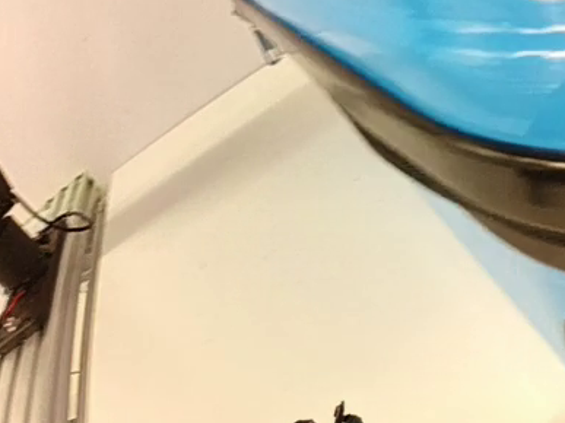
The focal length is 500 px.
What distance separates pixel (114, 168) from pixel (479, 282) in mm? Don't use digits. Five hundred fifty-three millimetres
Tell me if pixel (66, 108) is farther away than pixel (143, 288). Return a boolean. True
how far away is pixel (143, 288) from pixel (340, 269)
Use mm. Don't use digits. One hundred eighty millimetres
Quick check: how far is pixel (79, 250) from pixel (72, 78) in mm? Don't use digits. Two hundred twenty-seven millimetres
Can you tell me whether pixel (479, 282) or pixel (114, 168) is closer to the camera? Pixel (479, 282)
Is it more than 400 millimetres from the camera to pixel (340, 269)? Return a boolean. False
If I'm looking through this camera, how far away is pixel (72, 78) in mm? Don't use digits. Five hundred eighty-six millimetres
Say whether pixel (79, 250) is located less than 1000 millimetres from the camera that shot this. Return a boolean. True
